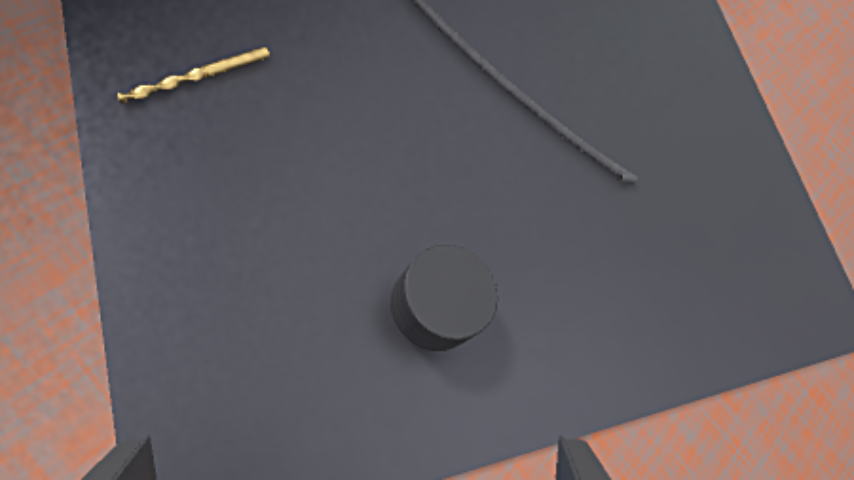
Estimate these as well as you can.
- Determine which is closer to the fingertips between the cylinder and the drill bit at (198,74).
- the cylinder
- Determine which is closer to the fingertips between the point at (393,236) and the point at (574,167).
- the point at (393,236)
